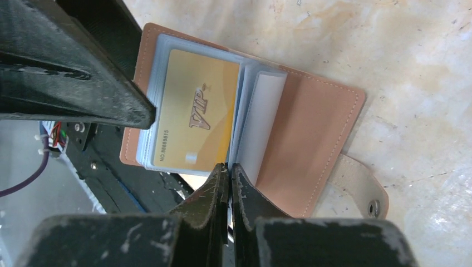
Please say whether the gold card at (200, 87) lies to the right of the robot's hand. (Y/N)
N
